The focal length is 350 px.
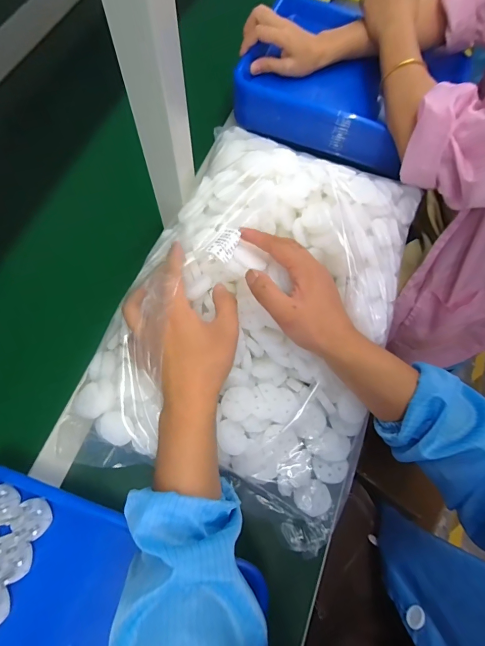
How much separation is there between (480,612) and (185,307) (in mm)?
352

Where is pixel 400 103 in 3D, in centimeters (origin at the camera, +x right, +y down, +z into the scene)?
(20.0, -27.8, 44.2)

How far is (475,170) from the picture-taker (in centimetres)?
39.9

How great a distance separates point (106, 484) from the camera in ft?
1.345

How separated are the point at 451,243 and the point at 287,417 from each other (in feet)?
1.400

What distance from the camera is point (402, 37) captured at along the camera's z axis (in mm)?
466

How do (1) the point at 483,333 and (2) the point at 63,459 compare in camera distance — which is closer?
(2) the point at 63,459

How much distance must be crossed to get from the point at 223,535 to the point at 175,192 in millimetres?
363

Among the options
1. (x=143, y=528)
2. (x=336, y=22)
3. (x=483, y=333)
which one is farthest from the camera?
(x=483, y=333)

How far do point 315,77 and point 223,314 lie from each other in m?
0.445

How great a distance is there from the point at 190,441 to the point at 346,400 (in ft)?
0.623

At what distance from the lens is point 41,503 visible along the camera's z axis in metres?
0.370

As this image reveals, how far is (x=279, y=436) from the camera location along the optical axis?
14.83 inches

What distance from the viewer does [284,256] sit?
14.24 inches

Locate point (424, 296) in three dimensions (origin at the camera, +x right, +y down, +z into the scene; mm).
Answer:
(338, -49, 650)

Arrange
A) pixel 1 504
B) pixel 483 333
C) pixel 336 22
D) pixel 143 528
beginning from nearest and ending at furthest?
1. pixel 143 528
2. pixel 1 504
3. pixel 336 22
4. pixel 483 333

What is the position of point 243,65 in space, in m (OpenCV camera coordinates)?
(0.002, -0.380, 0.516)

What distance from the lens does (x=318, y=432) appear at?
39.3 centimetres

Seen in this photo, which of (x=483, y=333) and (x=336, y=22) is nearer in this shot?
(x=336, y=22)

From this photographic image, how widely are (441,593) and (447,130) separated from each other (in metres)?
0.470

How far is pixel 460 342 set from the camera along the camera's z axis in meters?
0.751

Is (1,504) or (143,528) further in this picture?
(1,504)

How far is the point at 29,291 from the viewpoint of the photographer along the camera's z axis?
674mm
